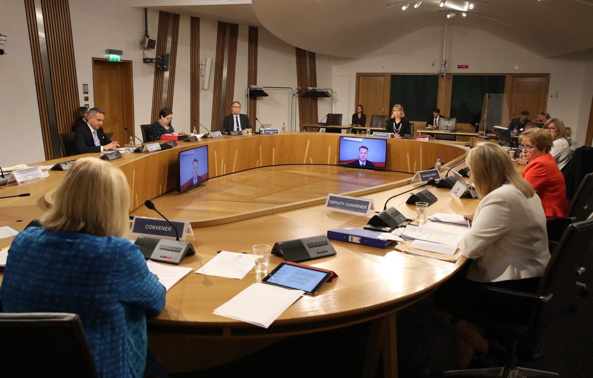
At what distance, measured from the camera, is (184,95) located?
9.14m

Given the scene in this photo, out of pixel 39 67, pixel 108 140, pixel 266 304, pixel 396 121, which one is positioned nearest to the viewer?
pixel 266 304

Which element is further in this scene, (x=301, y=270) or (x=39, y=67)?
(x=39, y=67)

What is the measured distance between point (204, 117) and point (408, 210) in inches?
297

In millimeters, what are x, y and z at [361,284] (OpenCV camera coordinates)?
(241, 355, 1691)

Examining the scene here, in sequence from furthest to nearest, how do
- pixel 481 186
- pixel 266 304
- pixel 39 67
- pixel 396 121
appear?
1. pixel 396 121
2. pixel 39 67
3. pixel 481 186
4. pixel 266 304

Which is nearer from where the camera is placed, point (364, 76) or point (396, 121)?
point (396, 121)

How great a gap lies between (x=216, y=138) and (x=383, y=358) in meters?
4.99

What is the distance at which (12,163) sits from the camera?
21.2 feet

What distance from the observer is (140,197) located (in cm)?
446

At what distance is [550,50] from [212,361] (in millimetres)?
10824

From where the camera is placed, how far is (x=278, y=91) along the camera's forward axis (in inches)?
444

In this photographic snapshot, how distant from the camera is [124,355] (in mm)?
1282

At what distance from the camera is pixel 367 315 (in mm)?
1554

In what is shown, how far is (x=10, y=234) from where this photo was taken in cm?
217

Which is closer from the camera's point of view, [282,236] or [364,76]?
[282,236]

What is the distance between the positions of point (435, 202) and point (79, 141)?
3.73 meters

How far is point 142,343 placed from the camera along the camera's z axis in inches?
53.4

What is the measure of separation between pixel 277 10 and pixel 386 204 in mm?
6577

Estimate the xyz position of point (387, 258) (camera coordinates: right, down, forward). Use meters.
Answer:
(0.40, 0.30, 1.97)

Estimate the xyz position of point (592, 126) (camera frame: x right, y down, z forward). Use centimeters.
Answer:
(645, -136, 990)

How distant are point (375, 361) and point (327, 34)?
9.17 metres

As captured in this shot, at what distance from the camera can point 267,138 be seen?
23.7ft
